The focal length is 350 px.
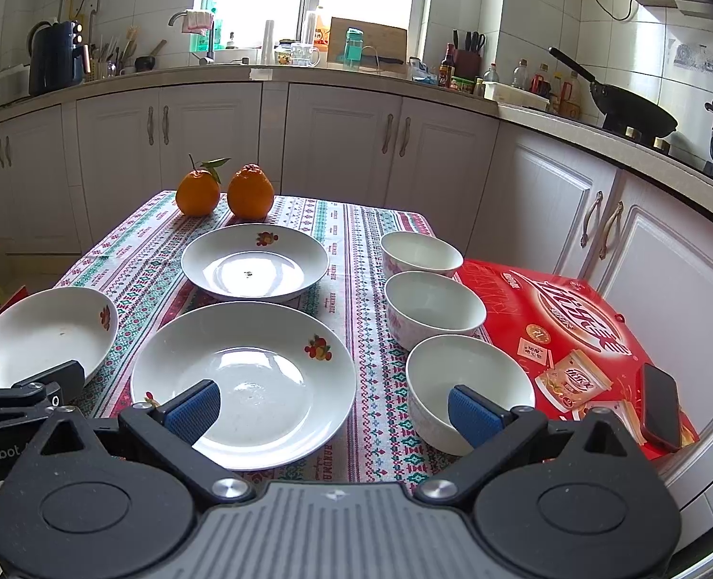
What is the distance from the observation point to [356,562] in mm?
39

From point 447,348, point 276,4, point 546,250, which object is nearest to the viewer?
point 447,348

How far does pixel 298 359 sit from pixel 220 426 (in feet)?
0.318

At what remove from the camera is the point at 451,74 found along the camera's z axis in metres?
1.348

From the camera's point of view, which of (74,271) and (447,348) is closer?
(447,348)

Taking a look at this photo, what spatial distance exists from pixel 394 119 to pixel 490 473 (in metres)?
1.224

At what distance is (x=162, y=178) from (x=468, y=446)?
1.298 metres

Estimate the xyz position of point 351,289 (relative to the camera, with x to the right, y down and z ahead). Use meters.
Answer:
(-0.006, 0.000, 0.444)

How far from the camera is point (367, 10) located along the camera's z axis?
1330 millimetres

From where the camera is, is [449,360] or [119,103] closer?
[449,360]

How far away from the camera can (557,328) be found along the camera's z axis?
0.462 metres

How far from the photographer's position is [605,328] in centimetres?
48.5

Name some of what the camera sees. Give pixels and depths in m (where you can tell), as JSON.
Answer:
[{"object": "red box", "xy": [572, 330], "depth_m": 0.467}, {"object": "patterned tablecloth", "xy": [348, 234], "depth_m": 0.585}, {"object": "dark phone", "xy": [662, 413]}]

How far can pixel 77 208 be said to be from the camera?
3.615 feet

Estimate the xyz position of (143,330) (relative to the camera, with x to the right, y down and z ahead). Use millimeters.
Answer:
(-220, 41, 319)

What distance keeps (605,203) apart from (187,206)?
0.867 metres

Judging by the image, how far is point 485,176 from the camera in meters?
1.248

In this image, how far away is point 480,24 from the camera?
1.274 m
